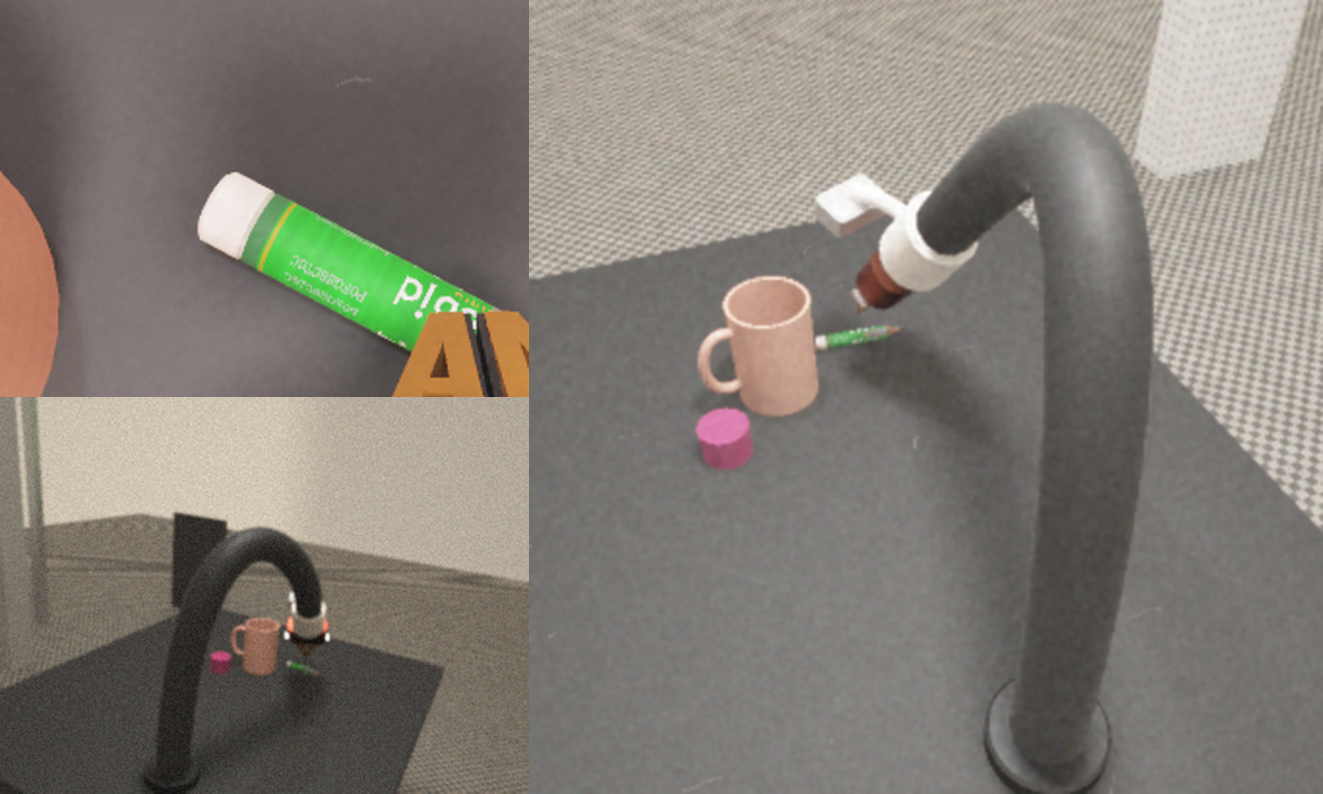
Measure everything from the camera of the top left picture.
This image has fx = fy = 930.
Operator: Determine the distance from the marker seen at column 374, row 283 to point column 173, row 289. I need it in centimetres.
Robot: Around 4.0 cm.
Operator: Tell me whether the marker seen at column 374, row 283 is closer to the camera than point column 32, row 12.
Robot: yep
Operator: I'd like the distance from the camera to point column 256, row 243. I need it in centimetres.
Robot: It's roughly 16.7 cm from the lens.
